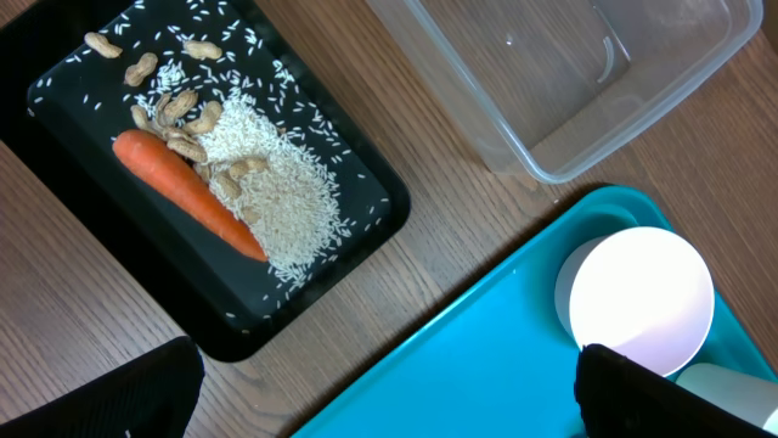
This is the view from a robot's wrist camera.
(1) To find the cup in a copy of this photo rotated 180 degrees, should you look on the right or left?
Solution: left
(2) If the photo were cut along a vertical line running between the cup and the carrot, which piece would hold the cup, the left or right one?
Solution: right
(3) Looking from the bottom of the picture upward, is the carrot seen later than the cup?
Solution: yes
